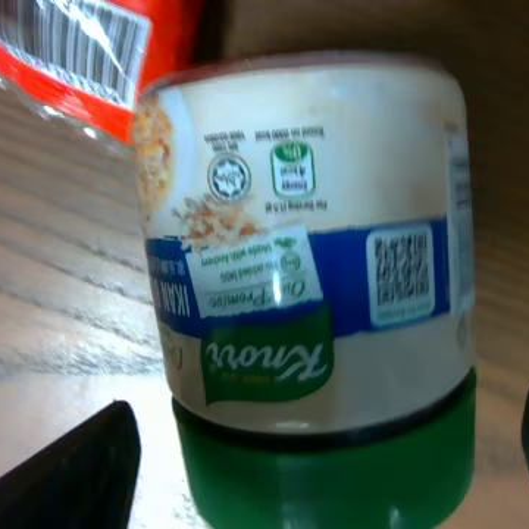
Prompt: As seen by the hand camera, should the hand move up or down to line up on the packet?
Response: up

Prompt: What lateral correction lines the TCP up with the packet, in inches? Number only. Positive means right.
Response: -2

